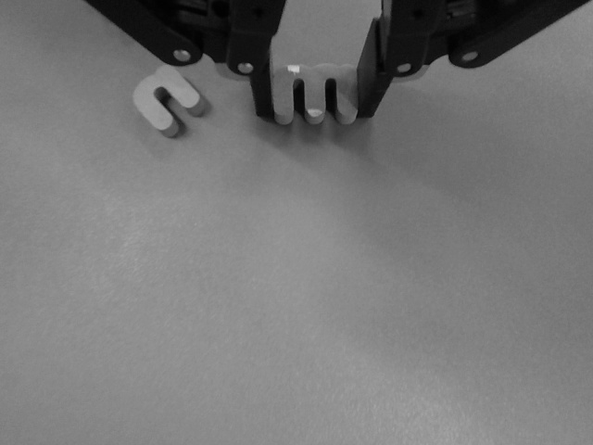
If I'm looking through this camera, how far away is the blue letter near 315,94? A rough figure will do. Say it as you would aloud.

Fourteen centimetres.

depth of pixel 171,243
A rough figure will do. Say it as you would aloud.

Fourteen centimetres.

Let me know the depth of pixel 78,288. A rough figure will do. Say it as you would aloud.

Fourteen centimetres.

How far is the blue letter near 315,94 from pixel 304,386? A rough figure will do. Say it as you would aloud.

Eleven centimetres.

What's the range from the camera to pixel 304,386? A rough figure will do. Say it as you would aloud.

Thirteen centimetres.

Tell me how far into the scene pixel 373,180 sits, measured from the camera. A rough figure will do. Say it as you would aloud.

Fifteen centimetres.

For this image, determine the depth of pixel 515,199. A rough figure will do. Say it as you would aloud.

Fifteen centimetres.

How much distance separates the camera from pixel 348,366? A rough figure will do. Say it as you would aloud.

Fourteen centimetres.

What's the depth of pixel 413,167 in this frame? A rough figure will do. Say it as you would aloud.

Fifteen centimetres.

